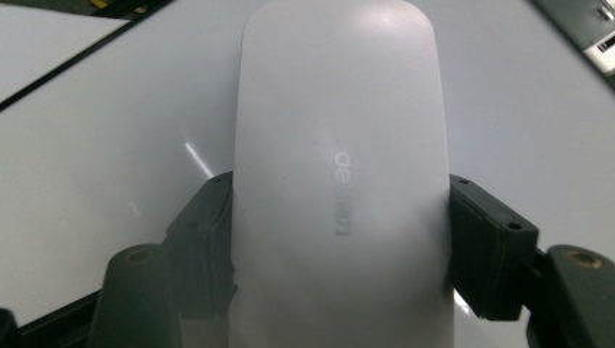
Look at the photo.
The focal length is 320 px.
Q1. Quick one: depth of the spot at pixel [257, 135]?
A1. It's about 89 mm away.

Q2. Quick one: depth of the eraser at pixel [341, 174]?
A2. It's about 86 mm away.

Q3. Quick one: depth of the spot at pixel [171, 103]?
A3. It's about 119 mm away.

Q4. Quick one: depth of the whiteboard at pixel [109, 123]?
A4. It's about 117 mm away.

